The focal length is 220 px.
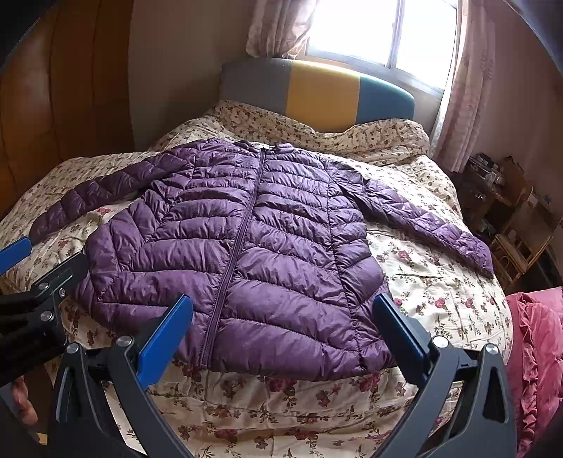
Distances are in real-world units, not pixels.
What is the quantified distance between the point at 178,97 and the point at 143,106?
0.352m

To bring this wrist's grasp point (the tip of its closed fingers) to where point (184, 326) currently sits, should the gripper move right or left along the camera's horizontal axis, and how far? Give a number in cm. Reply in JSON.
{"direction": "left", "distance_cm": 5.2}

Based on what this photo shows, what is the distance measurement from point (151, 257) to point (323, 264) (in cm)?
24.4

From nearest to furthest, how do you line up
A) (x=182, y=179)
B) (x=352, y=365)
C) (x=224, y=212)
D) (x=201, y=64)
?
(x=352, y=365) → (x=224, y=212) → (x=182, y=179) → (x=201, y=64)

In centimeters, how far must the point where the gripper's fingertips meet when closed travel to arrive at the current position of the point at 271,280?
13.4

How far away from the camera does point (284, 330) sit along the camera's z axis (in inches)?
8.24

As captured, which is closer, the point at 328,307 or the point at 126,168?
the point at 328,307

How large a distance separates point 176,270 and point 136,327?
0.089 m

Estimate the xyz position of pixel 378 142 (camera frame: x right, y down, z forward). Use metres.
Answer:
(0.525, -0.517, 1.020)

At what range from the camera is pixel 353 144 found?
1.022 meters

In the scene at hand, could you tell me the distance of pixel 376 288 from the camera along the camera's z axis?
0.268 m

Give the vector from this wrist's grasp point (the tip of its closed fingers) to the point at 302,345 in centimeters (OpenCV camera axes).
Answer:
(1.9, 7.3, 7.0)

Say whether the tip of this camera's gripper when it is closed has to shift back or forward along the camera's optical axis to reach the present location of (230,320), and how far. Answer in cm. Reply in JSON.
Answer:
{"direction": "forward", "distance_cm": 8.1}

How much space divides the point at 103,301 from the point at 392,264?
1.455 ft

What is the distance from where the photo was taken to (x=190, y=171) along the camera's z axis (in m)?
0.437

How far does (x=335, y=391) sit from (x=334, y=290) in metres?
0.128

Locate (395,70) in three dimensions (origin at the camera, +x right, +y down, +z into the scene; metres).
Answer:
(0.768, -1.127, 0.985)

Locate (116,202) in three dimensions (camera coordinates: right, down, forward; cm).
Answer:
(-35.7, -7.5, 36.3)

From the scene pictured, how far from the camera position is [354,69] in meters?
1.021

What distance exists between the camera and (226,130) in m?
0.945

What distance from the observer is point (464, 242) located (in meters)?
0.377

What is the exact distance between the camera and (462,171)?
1.105m

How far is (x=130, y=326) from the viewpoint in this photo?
0.179 metres

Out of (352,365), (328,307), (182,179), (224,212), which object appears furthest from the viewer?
(182,179)

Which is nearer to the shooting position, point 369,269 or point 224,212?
point 369,269

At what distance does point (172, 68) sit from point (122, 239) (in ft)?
5.004
